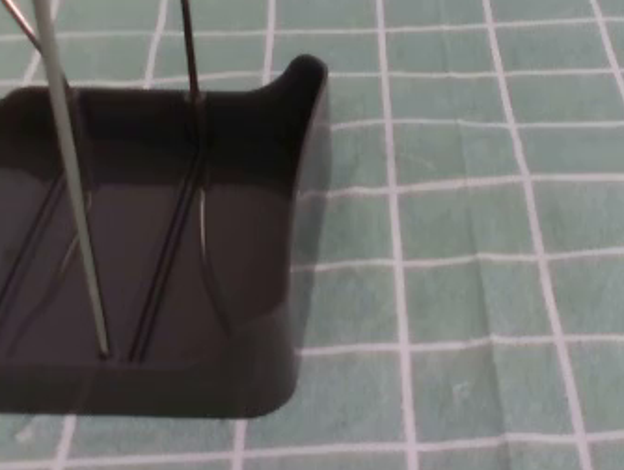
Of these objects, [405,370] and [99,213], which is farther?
[99,213]

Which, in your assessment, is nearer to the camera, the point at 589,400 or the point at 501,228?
the point at 589,400

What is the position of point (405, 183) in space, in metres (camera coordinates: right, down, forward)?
(0.033, -0.018, 0.402)

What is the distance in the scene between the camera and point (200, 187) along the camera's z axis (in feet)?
1.34

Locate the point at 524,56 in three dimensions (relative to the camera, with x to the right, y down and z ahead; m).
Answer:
(0.088, -0.074, 0.467)

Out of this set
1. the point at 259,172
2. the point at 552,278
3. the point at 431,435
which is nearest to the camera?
the point at 431,435

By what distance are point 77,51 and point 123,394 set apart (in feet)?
0.69

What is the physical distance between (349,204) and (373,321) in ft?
0.20

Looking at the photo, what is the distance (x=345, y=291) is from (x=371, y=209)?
44 millimetres

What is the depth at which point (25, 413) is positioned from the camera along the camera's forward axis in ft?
1.07

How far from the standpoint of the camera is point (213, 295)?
0.36 m

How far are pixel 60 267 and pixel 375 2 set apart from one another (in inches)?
8.01

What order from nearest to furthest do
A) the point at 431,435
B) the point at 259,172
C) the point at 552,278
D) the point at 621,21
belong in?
1. the point at 431,435
2. the point at 552,278
3. the point at 259,172
4. the point at 621,21

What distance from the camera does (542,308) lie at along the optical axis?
0.35 metres

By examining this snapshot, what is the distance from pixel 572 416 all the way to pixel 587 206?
10.0 centimetres

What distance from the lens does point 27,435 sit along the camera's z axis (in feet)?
1.05

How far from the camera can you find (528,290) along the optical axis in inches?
13.93

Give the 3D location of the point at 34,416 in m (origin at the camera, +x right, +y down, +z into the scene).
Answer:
(-0.077, 0.051, 0.325)

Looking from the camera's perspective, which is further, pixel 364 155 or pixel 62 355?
pixel 364 155

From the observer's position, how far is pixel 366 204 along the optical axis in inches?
15.51

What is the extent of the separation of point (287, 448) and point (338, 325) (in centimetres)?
5.1

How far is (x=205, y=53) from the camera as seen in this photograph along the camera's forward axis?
48.1cm

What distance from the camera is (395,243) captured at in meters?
0.38
